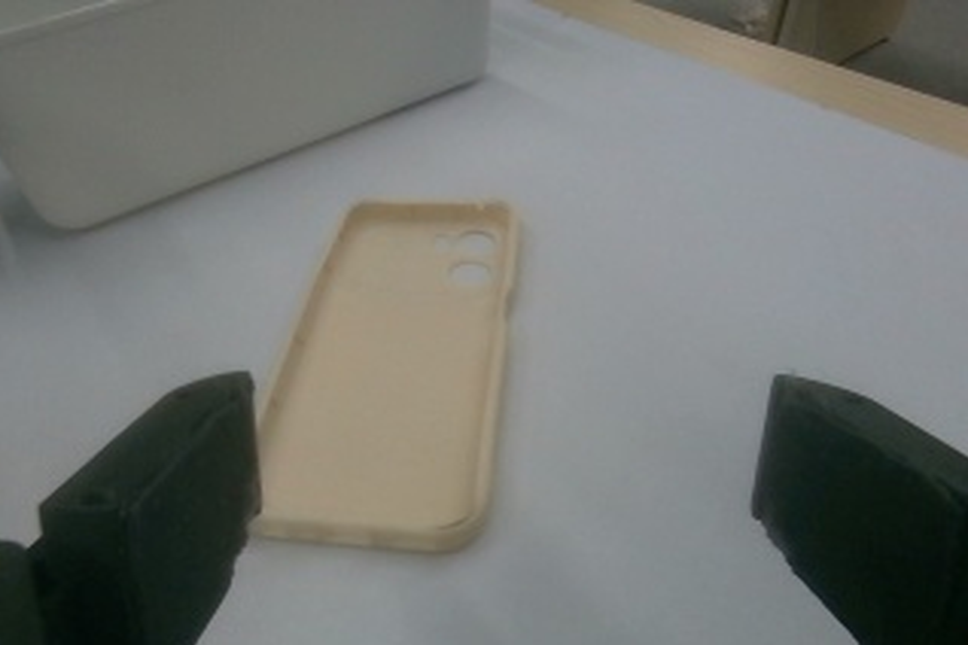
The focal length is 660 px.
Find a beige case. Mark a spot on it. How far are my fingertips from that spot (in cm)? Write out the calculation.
Where the fingertips would meet: pixel (498, 403), depth ≈ 11.2 cm
Beige case: pixel (378, 415), depth ≈ 23.2 cm
Ahead = object depth − fingertip depth = 23.2 − 11.2 = 12.0 cm
Right of the fingertips ≈ -3.2 cm
Down from the fingertips ≈ 1.1 cm
Straight-line distance = √(ahead² + right² + down²) = √(12.0² + (-3.2)² + 1.1²) = 12.5 cm
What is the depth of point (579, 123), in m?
0.360
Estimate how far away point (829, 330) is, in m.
0.245
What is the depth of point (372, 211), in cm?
30.9
